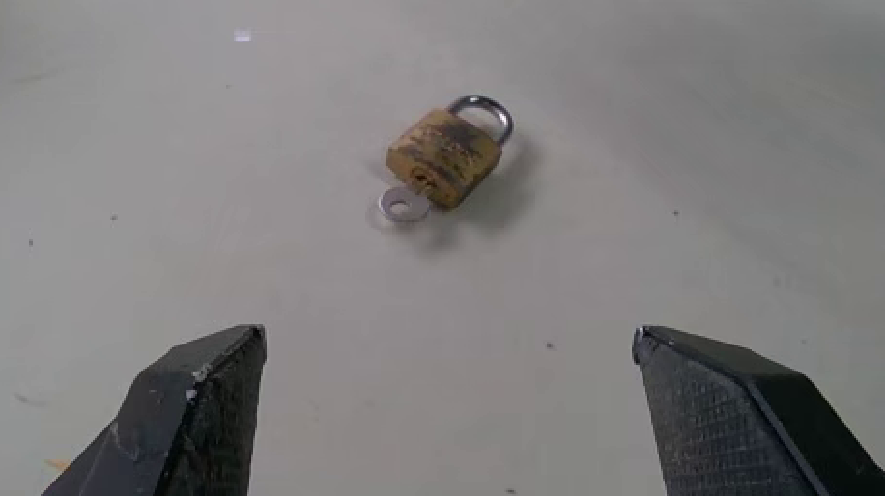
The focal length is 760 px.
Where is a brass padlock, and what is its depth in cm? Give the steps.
Position in the image: (443, 155)
Opposite edges: (411, 128), (472, 189)
Span in pixels = sqrt((472 - 411)**2 + (189 - 128)**2) = 86 px
True span ~ 2.5 cm
Distance from the camera = focal length * true span / span in pixels = 760 * 2.5 / 86 = 22.1 cm
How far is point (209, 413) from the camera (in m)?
0.076
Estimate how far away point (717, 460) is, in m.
0.080
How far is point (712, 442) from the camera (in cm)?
8.1
